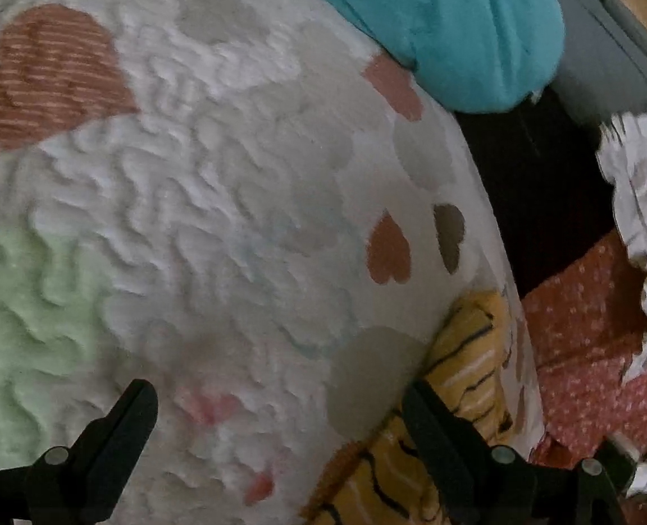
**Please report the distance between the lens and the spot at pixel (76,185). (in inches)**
4.3 inches, roughly.

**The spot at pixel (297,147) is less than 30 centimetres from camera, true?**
Yes.

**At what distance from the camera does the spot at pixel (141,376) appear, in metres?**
I'd say 0.120 metres.

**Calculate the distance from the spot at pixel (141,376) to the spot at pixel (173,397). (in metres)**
Just about 0.017 metres.

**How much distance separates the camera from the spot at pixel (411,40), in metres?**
Close to 0.286 metres.

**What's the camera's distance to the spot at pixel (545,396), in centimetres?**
Approximately 64.9 centimetres.

